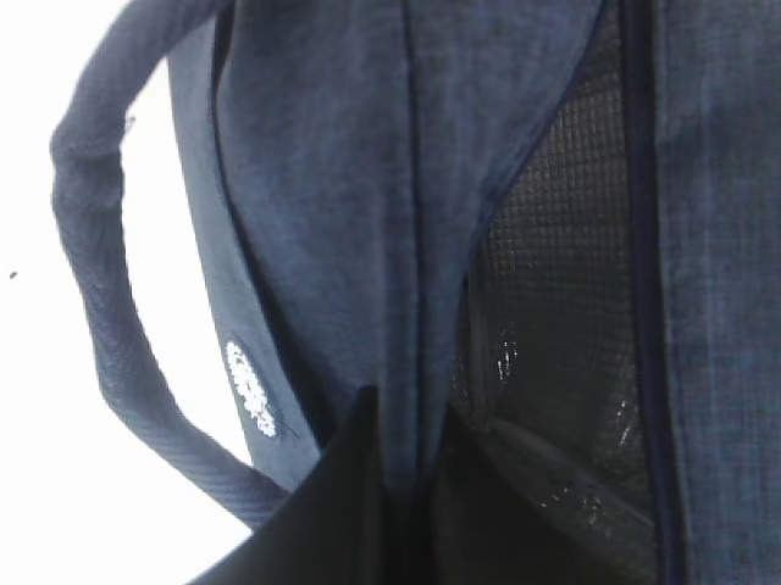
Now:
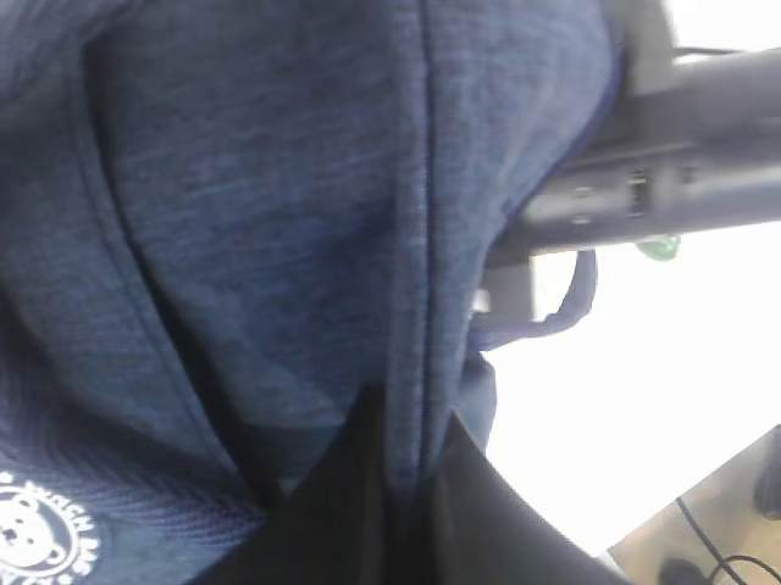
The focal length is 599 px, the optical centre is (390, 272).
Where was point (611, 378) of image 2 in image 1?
out of view
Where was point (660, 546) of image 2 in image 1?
out of view
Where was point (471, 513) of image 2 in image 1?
on the gripper
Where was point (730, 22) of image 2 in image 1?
out of view
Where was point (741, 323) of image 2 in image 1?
out of view
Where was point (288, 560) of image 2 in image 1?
on the gripper
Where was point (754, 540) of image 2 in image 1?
out of view
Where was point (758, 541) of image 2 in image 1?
out of view
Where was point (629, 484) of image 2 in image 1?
out of view
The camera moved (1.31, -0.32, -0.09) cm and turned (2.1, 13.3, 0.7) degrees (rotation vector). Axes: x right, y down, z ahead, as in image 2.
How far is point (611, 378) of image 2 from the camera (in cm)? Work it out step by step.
Match in image 1: out of view, so can't triangulate
Estimated depth ≈ 38.6 cm
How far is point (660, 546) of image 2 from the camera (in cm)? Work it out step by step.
Match in image 1: out of view, so can't triangulate
Estimated depth ≈ 124.5 cm
